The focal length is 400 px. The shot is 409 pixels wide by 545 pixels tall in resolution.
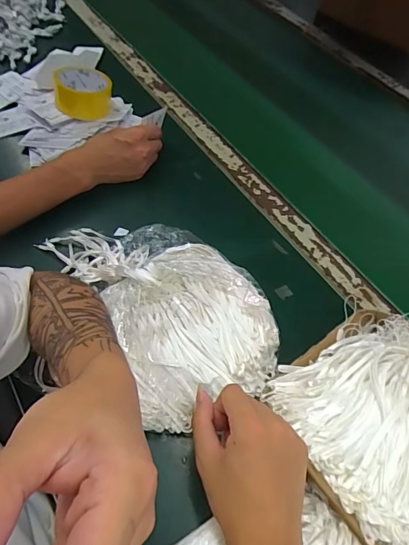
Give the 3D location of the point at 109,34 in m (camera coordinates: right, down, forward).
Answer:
(-0.201, -0.503, 0.846)

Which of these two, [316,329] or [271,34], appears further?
[271,34]

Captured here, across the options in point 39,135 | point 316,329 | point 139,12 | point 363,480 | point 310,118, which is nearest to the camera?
point 363,480

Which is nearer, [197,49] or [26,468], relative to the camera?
[26,468]

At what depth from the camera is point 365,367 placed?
406 mm

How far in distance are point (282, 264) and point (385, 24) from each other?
2.192 ft

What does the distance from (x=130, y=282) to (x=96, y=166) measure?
203 millimetres

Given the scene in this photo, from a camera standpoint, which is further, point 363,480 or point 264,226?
point 264,226

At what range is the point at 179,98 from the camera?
753 millimetres

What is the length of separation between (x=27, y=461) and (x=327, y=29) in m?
1.08

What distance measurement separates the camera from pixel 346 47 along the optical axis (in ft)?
3.02

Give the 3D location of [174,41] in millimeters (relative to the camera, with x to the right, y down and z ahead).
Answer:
(-77, -598, 1035)

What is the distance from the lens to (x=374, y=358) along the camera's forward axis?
1.328 feet

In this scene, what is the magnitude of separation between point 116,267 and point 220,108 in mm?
765

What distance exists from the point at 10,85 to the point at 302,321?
2.162 feet

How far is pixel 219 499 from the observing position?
311 mm

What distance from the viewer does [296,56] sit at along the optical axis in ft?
3.04

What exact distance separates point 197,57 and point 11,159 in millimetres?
590

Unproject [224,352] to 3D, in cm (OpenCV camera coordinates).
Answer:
(2.3, 9.1, 45.6)

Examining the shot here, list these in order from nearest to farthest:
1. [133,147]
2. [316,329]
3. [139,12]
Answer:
[316,329], [133,147], [139,12]

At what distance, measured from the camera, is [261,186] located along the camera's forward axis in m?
0.63

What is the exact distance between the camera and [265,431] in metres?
0.31

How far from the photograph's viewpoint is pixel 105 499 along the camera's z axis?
0.482ft
